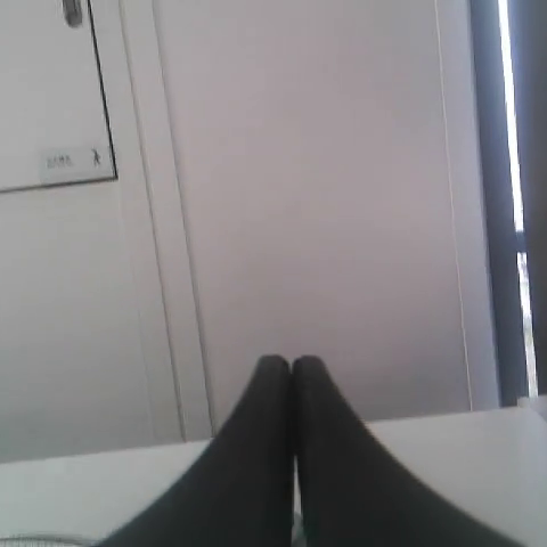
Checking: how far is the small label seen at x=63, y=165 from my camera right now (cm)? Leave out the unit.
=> 101.2
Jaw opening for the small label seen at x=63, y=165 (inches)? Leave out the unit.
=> 2.4
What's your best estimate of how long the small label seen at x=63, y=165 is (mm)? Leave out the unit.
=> 126
